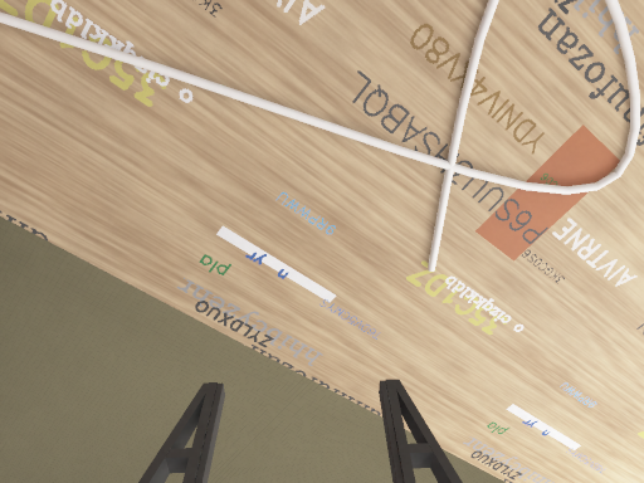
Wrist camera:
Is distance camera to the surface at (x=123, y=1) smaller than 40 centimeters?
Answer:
Yes.
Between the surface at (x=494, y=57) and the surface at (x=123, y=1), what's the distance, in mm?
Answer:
I'd say 248 millimeters.
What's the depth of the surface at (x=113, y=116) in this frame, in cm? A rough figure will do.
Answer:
The surface at (x=113, y=116) sits about 33 centimeters away.
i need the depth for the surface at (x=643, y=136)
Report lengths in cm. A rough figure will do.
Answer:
Somewhere near 36 centimeters.
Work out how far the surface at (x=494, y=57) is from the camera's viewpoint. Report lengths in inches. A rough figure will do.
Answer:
About 13 inches.
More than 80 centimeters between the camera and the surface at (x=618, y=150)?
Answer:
No.
